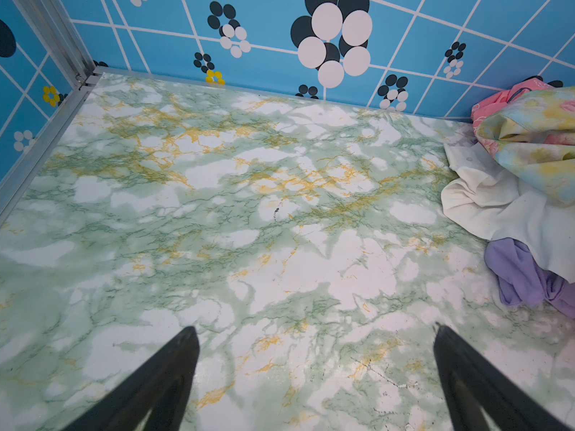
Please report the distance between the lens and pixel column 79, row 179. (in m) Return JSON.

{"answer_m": 0.357}

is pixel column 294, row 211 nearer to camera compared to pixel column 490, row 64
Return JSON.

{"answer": true}

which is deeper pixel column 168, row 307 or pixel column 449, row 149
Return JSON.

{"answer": "pixel column 449, row 149"}

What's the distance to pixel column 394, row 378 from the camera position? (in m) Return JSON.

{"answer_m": 0.284}

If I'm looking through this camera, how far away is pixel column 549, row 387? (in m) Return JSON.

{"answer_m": 0.289}

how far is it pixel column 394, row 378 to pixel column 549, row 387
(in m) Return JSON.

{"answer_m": 0.213}

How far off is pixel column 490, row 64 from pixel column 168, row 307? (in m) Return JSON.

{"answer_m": 0.709}

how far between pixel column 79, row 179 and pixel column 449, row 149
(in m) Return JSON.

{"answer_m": 0.631}

